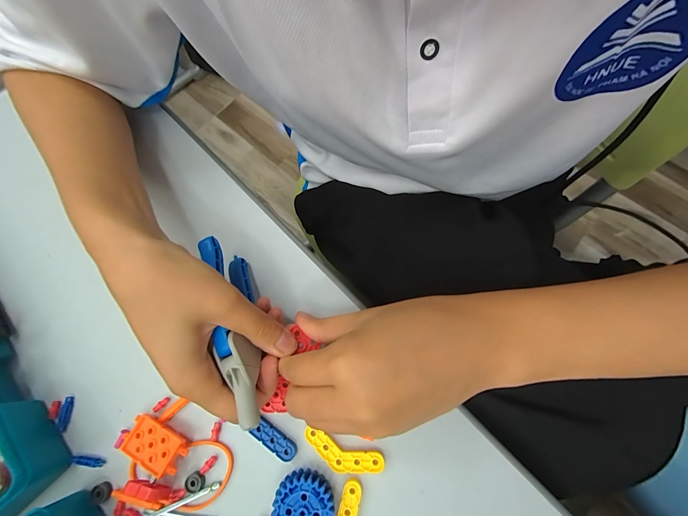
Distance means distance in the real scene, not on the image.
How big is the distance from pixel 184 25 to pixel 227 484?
316 mm

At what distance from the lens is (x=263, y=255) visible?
26.7 centimetres

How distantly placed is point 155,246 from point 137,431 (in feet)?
0.480

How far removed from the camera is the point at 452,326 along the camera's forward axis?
0.515 ft

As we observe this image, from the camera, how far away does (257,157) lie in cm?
107.7

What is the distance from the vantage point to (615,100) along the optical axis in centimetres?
19.4

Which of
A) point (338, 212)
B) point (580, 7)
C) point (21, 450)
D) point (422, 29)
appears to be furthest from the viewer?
point (338, 212)

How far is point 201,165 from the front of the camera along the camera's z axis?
0.301 metres

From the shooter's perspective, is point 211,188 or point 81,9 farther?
point 211,188

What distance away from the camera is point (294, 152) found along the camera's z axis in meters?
1.023

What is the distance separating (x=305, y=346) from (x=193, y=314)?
80 millimetres

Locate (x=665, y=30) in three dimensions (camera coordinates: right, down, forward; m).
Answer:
(0.164, -0.116, 0.157)

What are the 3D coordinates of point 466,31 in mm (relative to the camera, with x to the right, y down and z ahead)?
(69, -127, 172)

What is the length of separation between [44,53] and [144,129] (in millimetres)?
89

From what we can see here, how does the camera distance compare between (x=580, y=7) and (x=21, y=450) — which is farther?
(x=21, y=450)

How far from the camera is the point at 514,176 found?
10.58 inches

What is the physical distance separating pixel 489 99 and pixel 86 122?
28.2 cm

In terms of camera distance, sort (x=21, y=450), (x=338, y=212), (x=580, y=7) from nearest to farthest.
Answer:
(x=580, y=7) → (x=21, y=450) → (x=338, y=212)

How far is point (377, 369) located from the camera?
14.4 centimetres

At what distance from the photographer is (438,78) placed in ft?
0.633

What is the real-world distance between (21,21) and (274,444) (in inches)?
13.47

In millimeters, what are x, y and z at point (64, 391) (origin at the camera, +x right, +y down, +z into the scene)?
(-222, 106, 242)

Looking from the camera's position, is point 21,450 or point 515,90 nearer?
point 515,90
